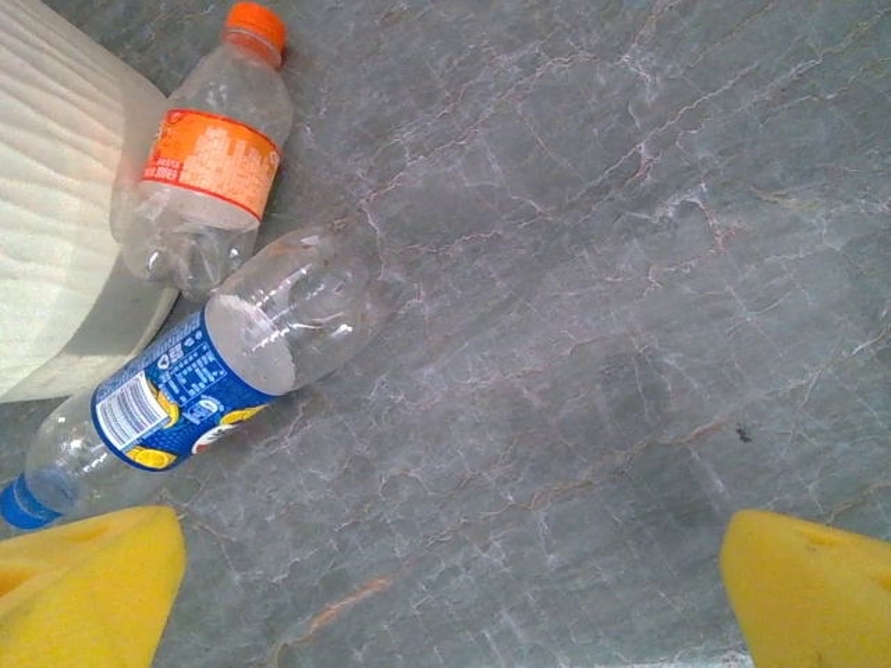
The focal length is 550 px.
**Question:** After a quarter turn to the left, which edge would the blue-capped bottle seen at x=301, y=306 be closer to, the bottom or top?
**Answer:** bottom

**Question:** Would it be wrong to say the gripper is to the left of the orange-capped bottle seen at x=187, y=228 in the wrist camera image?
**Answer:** yes

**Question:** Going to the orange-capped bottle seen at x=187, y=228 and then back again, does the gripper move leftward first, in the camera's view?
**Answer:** yes

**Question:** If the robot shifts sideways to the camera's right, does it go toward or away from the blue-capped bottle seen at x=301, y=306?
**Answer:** away from

